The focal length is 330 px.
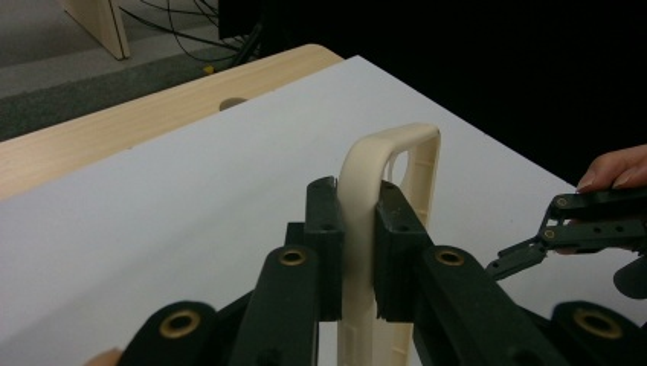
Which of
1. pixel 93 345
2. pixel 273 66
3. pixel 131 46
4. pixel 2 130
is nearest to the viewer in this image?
pixel 93 345

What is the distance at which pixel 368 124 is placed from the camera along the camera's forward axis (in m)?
0.449

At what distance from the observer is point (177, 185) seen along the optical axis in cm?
32.5

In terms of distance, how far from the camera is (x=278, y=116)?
1.391 ft

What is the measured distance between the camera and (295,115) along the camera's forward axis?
17.00 inches

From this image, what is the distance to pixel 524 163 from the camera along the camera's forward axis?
18.09 inches

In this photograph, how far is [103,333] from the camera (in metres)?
0.230

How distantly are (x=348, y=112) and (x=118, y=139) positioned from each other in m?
0.286

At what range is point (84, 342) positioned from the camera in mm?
224

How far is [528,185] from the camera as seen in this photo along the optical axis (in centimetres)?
43.2

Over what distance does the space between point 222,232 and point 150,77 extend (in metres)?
1.439

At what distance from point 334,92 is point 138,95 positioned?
3.968ft

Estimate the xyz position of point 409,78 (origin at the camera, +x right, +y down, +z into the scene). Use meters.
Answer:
(0.285, -0.345, 1.089)

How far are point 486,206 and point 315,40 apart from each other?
3.705 feet

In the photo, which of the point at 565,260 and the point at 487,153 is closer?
the point at 565,260

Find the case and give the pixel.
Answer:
(386, 173)

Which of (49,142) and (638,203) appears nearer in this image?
(638,203)

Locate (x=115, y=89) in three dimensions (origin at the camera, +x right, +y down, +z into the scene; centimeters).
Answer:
(-86.4, -39.1, 136.4)
